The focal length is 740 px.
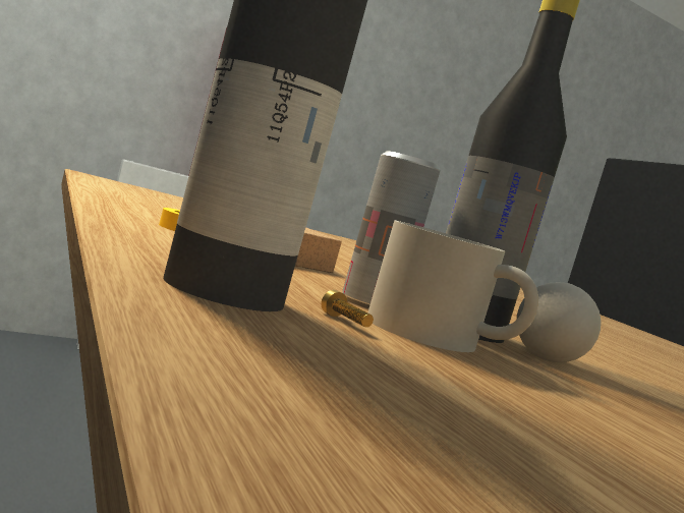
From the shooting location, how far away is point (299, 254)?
0.78 m

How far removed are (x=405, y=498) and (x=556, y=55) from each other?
48.8 centimetres

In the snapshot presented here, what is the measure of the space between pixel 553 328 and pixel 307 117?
0.874ft

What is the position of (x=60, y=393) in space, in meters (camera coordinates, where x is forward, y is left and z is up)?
(2.564, 0.996, -0.484)

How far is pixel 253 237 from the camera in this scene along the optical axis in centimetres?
47.7

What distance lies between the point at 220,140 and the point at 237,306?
10.9 cm

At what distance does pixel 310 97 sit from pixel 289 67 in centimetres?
2.3

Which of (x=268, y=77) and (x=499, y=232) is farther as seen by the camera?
(x=499, y=232)

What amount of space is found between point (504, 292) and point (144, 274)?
0.30 metres

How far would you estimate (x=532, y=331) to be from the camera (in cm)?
60.4

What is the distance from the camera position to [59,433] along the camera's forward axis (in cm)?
224.8

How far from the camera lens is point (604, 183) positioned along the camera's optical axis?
2.08 m

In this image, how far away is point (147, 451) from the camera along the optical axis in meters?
0.23

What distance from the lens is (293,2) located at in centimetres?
46.1

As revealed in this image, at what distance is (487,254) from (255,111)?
0.20 m

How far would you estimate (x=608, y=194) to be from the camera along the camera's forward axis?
6.759 feet

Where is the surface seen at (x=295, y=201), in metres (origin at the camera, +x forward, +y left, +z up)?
(0.488, 0.031, 0.037)

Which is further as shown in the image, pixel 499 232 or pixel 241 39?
pixel 499 232

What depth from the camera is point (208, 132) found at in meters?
0.48

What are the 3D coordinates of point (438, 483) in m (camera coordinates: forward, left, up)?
(0.271, -0.035, -0.083)
